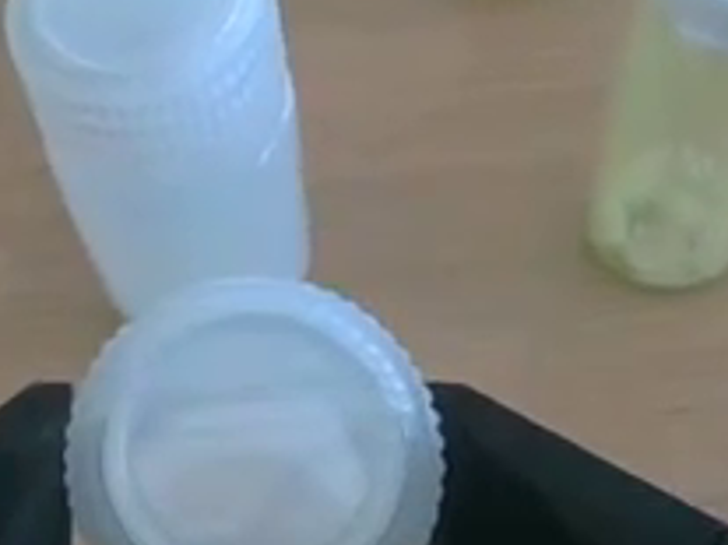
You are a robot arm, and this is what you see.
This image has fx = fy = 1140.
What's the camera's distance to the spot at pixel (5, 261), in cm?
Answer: It's about 18.4 cm away.
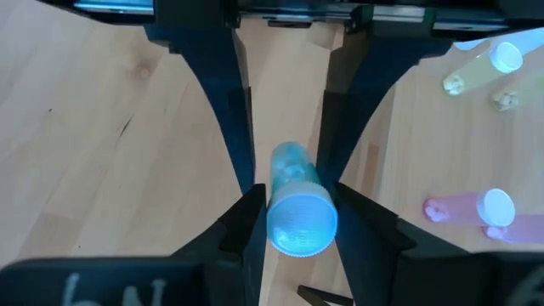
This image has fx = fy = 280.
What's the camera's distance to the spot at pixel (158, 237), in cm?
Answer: It's about 33.2 cm away.
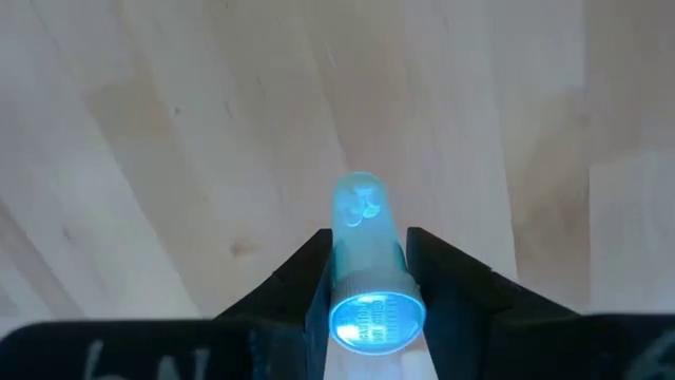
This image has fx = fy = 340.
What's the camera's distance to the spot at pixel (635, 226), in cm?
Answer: It's about 22.2 cm away.
